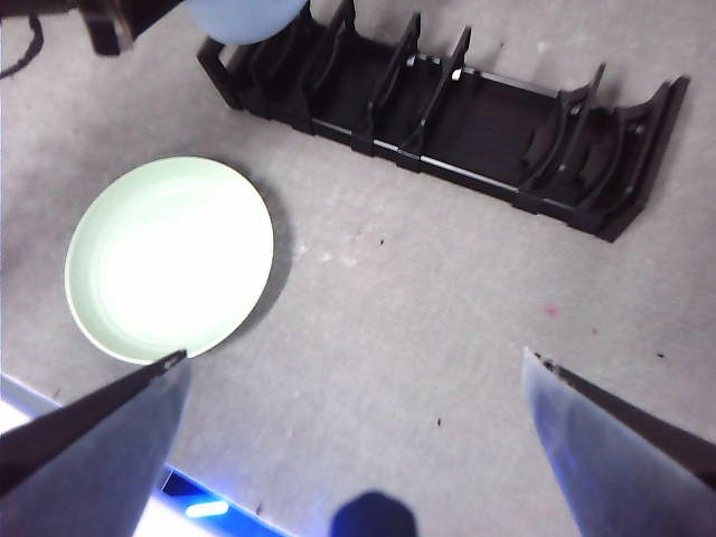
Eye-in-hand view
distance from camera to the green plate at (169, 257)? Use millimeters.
491
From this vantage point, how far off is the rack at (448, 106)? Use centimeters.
49.4
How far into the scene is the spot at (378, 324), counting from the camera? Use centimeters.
44.6
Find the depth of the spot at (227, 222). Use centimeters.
49.4
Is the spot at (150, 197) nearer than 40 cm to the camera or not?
No.
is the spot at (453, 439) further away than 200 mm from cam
Yes.
